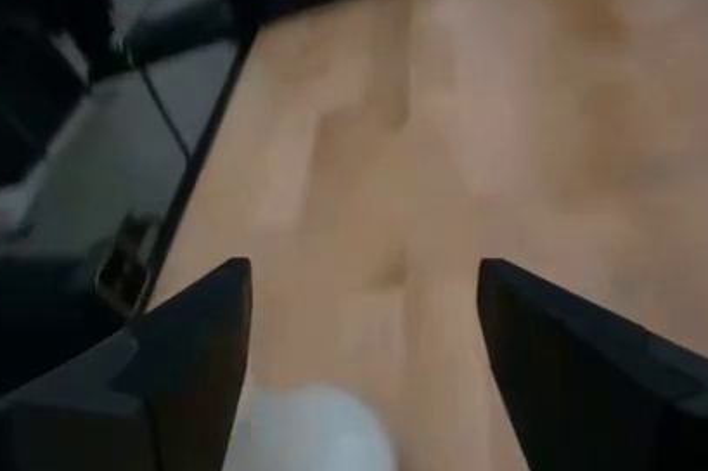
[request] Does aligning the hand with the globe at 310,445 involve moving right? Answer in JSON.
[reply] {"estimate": false}
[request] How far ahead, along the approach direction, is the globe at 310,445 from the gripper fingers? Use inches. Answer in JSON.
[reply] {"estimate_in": 5.1}
